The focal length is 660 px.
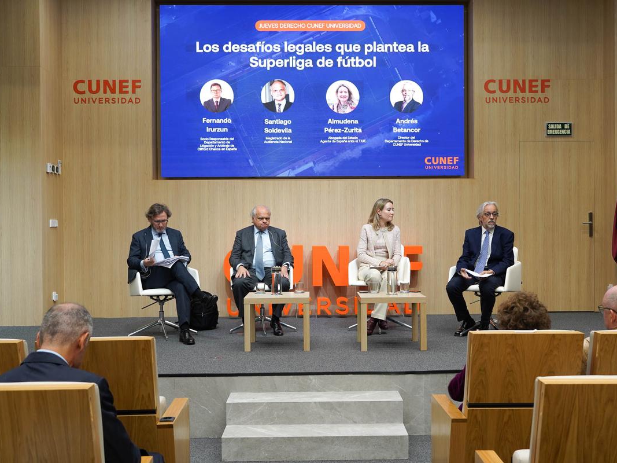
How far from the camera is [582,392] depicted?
157 cm

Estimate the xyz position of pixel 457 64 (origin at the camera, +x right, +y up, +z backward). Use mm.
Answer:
(1690, 1897, -7480)

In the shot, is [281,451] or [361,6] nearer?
[281,451]

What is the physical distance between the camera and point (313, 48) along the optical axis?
295 inches

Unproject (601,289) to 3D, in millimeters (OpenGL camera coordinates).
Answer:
(3318, -659, -7428)

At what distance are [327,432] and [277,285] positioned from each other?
210 centimetres

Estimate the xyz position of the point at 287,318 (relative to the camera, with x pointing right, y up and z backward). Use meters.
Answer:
(-0.23, -0.96, -7.28)

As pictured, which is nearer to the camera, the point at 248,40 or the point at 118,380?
the point at 118,380

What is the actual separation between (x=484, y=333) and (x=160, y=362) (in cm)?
299

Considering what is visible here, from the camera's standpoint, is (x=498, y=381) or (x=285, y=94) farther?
(x=285, y=94)

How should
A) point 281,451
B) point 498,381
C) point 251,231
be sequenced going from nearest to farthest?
point 498,381
point 281,451
point 251,231

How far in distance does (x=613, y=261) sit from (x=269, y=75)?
4.40 meters

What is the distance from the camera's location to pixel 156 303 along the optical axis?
7775 millimetres

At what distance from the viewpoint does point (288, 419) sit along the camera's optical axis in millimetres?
4273

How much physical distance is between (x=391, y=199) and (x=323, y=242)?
897mm

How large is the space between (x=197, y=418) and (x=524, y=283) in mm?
4467

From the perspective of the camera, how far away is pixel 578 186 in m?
7.46

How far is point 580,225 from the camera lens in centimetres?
745

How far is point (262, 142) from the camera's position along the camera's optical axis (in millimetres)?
7457

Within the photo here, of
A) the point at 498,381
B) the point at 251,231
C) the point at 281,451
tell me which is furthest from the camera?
the point at 251,231

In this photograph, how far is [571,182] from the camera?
294 inches

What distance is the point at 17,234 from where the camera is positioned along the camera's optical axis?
22.8ft

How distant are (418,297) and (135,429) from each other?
3.07 m
